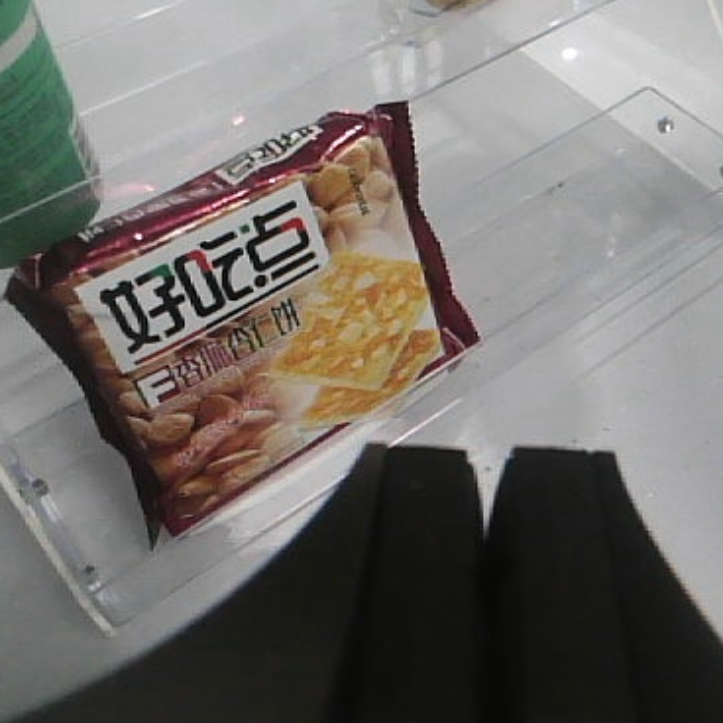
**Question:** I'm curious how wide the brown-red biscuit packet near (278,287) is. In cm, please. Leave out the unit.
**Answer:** 13.1

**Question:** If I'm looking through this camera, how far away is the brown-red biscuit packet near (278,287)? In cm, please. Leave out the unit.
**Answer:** 32.9

